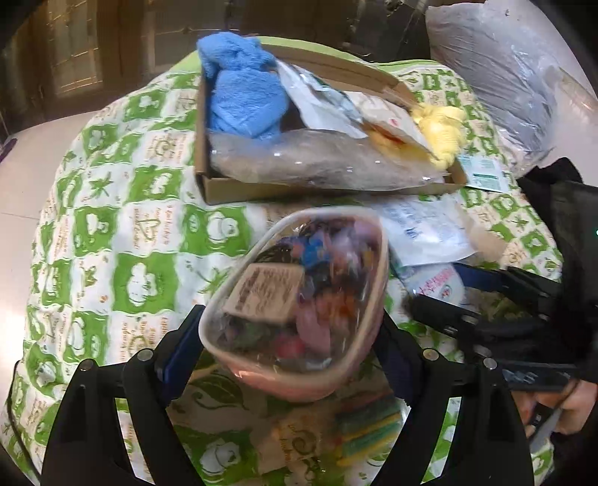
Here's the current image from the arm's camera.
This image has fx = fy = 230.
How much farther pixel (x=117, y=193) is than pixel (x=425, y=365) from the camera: 68 millimeters.
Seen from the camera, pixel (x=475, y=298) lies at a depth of 158 millimeters.
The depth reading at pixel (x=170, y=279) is 118 millimeters.
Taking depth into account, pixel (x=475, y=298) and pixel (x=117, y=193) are 312 millimeters apart.
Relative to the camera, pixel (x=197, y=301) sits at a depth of 117 millimeters.
